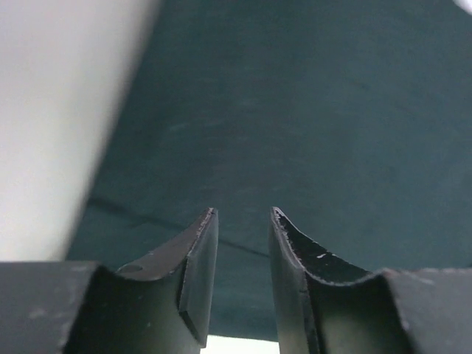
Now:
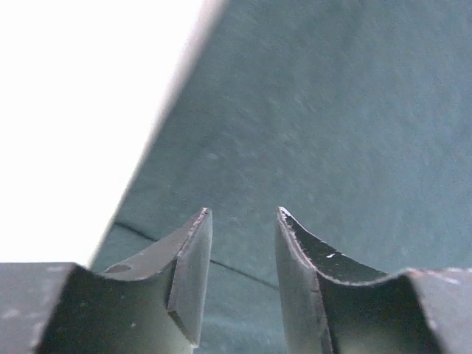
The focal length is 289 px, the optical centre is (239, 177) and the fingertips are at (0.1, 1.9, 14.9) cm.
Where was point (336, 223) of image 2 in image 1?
[305, 185]
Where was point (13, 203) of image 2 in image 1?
out of view
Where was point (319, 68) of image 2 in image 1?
[271, 35]
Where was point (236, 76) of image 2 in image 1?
[191, 47]
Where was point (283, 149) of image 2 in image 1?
[244, 116]
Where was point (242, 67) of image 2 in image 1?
[196, 38]
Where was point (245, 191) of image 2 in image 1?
[212, 159]
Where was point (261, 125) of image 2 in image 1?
[221, 94]
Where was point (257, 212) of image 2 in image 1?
[226, 178]
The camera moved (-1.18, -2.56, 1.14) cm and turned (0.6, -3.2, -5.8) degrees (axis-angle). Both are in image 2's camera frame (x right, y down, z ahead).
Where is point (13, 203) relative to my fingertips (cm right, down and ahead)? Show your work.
Match in image 1: out of view, so can't triangulate
Depth by eye ~ 19.2 cm
Right of the camera ~ -15.3 cm
Down from the camera ~ 1.8 cm
Offset = (right, down, depth) - fingertips = (-15.3, 1.8, 19.2) - (0.1, 1.9, 14.9) = (-15.4, -0.1, 4.3) cm
Is that point where the fingertips would close? no
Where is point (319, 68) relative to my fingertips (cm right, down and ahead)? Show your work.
Match in image 1: (271, 35)
Lens distortion: small
Corrected for the turn = (271, 35) rotated by (-0.6, 3.2, 5.8) degrees = (301, 42)
Parallax in y = 42 - 68 = -26 px
Pixels from centre = 42 - 177 = -135 px
Depth = (focal length * move down - pixels from centre * move ahead) / parallax = (289 * (-2.56) - (-135) * 1.14) / (-26) = (-739.84 - (-153.9)) / (-26) = -585.94 / (-26) = 22.5 cm
Right of the camera = (x - centre x) * depth / focal length = (319 - 239) * 22.5 / 289 = 6.2 cm
Down from the camera = (y - centre y) * depth / focal length = (68 - 177) * 22.5 / 289 = -8.5 cm
Offset = (right, down, depth) - fingertips = (6.2, -8.5, 22.5) - (0.1, 1.9, 14.9) = (6.1, -10.4, 7.6) cm
Is that point where the fingertips would close? no
